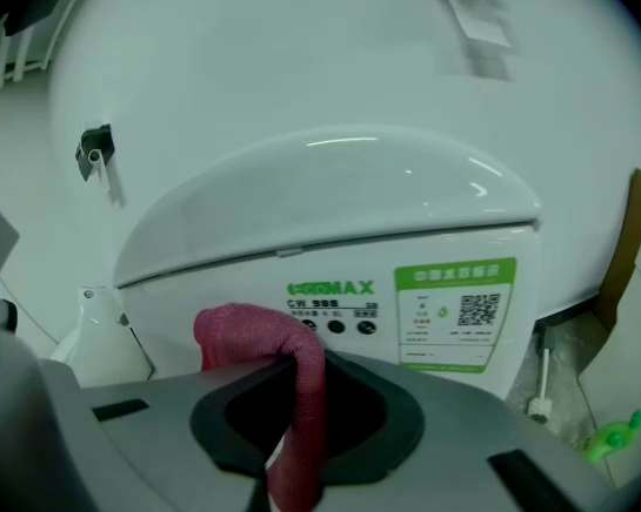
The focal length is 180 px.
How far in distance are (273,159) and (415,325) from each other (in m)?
0.099

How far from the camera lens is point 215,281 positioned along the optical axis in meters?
0.102

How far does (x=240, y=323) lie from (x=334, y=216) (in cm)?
8.5

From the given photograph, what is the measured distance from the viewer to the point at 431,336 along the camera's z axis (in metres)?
0.072

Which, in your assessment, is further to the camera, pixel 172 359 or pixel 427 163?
pixel 172 359

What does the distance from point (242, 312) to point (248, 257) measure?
0.125 feet

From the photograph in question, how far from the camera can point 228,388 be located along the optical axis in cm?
5.7

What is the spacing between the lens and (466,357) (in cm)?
6.6

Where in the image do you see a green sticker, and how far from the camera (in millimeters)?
(454,312), 66 millimeters

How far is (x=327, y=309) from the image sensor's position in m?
0.086

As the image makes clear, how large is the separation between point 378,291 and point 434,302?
0.025 m

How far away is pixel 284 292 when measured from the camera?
0.098 meters

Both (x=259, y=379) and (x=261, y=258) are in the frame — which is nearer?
(x=259, y=379)

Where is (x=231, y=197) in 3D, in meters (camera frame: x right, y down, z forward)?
(-0.045, -0.030, 0.082)

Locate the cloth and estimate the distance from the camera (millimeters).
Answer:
(301, 409), 81 millimeters

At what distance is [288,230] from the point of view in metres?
0.079

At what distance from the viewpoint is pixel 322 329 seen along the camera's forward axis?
0.312 ft

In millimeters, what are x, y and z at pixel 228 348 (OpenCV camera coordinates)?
(-58, 59, 96)

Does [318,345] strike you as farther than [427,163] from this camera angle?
Yes
